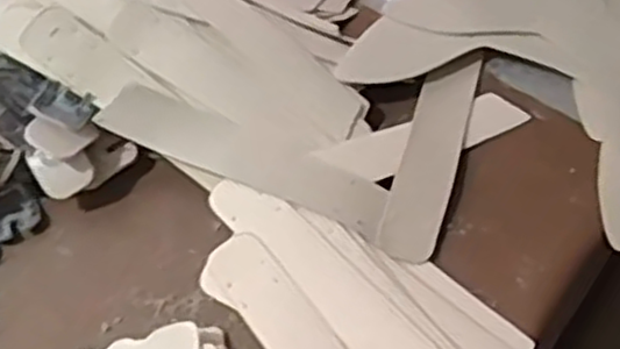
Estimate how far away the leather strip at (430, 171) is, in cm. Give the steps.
Endpoints: (461, 57), (402, 261)
True size: about 12.7 cm
Apparent size = sqrt((461 - 402)^2 + (261 - 57)^2) = 212 px
Focal length: about 840 px
Depth = focal length * true size / apparent size = 840 * 12.7 / 212 = 50.3 cm
